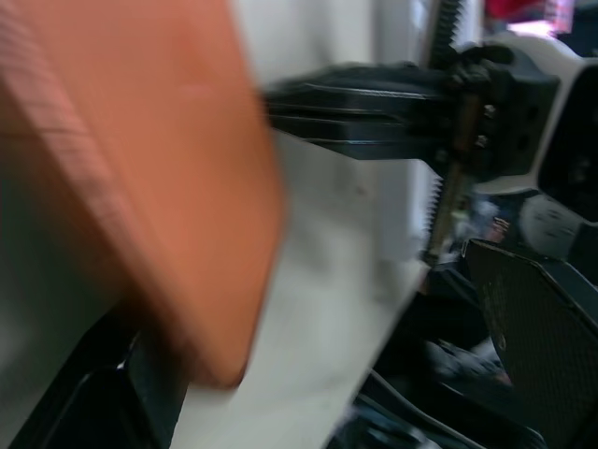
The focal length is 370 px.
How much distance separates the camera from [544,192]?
13.8 centimetres

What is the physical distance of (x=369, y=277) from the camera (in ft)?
0.756

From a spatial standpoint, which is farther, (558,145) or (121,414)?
(558,145)

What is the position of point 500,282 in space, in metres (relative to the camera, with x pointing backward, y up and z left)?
(-0.081, -0.012, -0.045)

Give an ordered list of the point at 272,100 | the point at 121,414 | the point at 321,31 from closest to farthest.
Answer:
the point at 121,414 < the point at 272,100 < the point at 321,31

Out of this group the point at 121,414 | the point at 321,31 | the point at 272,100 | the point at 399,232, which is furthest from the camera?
the point at 399,232

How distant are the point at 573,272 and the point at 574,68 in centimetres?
9.0

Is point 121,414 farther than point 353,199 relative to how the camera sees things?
No

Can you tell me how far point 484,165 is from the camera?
0.431ft

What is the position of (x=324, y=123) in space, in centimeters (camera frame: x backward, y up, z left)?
(-10.7, 3.0, -0.7)

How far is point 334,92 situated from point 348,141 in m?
0.015

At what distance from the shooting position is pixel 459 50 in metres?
0.140

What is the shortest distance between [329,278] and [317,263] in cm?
1.6

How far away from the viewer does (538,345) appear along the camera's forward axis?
2.65 inches

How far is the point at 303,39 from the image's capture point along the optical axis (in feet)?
0.463

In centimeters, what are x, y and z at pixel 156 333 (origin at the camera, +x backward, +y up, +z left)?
(-6.5, -1.9, 2.5)

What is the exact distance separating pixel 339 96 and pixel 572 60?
0.083m

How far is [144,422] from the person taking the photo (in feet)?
0.203

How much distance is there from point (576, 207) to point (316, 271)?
105mm

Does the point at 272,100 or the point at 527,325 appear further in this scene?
the point at 272,100

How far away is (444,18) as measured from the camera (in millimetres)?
138

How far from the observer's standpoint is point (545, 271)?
0.222 feet

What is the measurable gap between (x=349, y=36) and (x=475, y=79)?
0.246 feet
